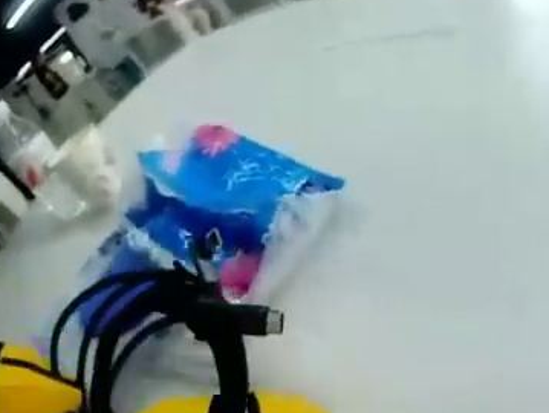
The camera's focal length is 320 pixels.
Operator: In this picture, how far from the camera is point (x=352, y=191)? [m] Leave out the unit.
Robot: 0.205
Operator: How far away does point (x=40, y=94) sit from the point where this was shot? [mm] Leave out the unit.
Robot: 3362
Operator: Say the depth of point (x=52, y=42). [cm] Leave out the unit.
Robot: 319.3
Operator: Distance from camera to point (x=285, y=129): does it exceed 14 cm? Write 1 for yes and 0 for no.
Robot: 1
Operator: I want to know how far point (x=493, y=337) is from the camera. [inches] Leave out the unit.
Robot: 4.3
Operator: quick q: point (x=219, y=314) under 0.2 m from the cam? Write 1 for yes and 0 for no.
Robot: 1
